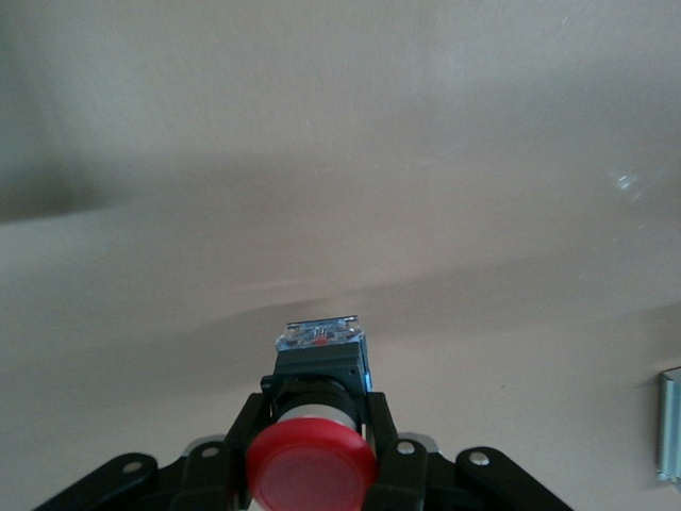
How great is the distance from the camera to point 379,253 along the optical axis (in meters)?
0.218

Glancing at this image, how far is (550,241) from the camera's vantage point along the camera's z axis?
0.738 feet

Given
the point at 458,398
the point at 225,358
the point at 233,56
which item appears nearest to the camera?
the point at 233,56

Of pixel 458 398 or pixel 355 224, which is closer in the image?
pixel 355 224

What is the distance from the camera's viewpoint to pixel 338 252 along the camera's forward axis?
0.216 m

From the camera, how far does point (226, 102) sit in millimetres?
187

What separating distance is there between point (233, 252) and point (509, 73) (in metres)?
0.160

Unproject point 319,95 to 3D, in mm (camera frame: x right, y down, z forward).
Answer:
(-11, -76, 189)

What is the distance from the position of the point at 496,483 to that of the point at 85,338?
0.700 ft

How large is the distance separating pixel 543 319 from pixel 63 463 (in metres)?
0.299

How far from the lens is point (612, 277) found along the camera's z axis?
236 mm

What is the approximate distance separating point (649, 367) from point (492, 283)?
0.129 m

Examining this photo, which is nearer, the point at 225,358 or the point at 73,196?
the point at 73,196

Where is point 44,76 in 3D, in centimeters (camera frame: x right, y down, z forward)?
(-13.0, -8.0, 17.7)

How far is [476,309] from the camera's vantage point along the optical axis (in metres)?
0.235

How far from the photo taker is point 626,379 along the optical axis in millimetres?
263

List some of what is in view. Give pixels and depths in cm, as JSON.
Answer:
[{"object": "red button", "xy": [311, 470], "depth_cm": 11.1}]

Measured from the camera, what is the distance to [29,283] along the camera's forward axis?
207 mm
